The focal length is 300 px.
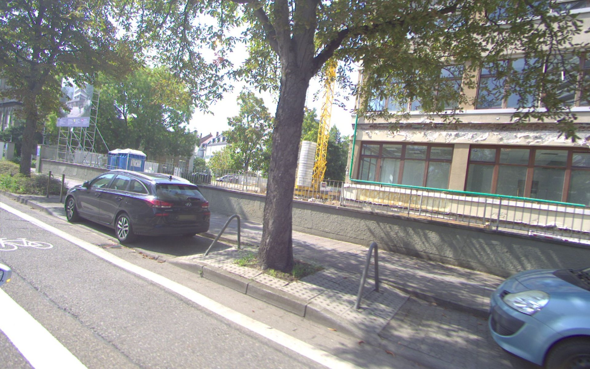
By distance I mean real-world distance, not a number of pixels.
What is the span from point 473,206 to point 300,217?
33.2 ft

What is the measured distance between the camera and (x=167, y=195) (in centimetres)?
724

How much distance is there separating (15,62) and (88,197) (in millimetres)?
11029

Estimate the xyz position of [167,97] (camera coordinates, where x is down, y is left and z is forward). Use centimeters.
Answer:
(-243, 341, 806)

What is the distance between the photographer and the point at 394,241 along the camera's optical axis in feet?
26.8

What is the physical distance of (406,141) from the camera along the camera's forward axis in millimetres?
16983

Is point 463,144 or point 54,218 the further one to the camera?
point 463,144

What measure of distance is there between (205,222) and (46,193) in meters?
8.48

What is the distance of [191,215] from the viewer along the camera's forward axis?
6740 mm

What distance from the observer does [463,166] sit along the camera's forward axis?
50.5ft

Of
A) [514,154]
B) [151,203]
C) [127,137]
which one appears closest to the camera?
[151,203]

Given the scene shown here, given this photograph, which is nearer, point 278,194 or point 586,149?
point 278,194

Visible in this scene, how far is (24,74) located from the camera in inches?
460

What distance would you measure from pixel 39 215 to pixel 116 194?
3609 millimetres

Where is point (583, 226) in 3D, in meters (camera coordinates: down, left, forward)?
(1.36, -12.13, 12.81)

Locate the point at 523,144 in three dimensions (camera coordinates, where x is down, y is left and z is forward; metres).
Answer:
(-2.14, -10.55, 14.07)

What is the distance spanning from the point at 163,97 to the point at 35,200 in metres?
6.13

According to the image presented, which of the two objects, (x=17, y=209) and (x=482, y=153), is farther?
(x=482, y=153)

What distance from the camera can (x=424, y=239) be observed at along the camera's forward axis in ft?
25.5

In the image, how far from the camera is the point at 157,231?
6082 millimetres

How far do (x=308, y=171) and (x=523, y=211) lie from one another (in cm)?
2310

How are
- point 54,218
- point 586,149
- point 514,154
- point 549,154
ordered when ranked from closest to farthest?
point 54,218, point 586,149, point 549,154, point 514,154

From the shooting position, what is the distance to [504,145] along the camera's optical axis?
48.0ft
